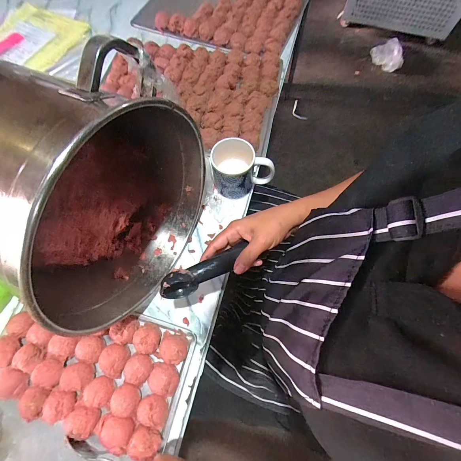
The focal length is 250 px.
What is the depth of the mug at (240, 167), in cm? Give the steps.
Endpoints: (211, 168), (274, 168)
Actual span ≈ 12.2 cm
Span in pixels = 274 - 211 = 63 px
Depth = focal length * actual span / span in pixels = 250 * 12.2 / 63 = 48.4 cm
